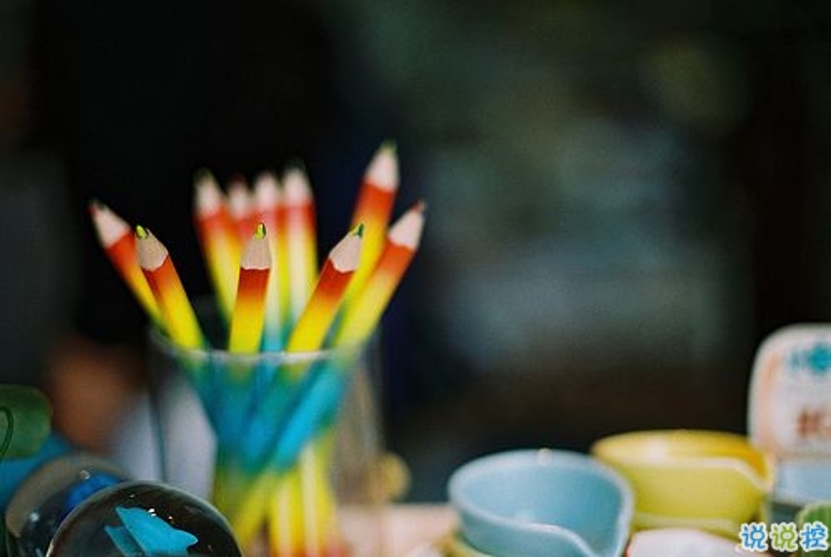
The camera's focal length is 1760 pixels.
Q1. Looking at this picture, how long is the glass rim at pixel (x=251, y=356), in cm? Digits only.
A1. 7.4

Q2. Figure out the length of the yellow plastic container at pixel (x=690, y=478). Report lengths in cm. Digits only.
A2. 6.6

